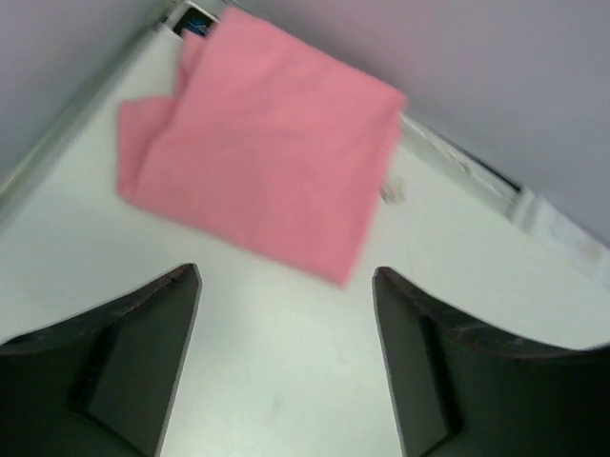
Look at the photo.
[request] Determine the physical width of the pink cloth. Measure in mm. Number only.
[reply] 216
